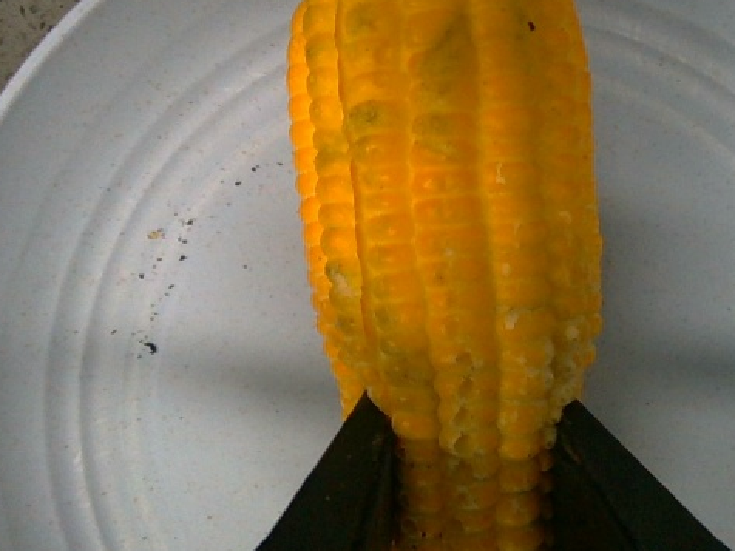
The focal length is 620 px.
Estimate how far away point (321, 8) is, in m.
0.084
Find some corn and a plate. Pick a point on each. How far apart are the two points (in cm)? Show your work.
Corn: pixel (439, 70), depth ≈ 7.5 cm
Plate: pixel (121, 394), depth ≈ 13.5 cm
Gap across the image ≈ 8.5 cm
Depth gap = 13.5 - 7.5 = 6.0 cm
Straight-line distance = sqrt(gap across the image^2 + depth gap^2) = sqrt(8.5^2 + 6.0^2) = 10.4 cm
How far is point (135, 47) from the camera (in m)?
0.115
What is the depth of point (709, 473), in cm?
13.0
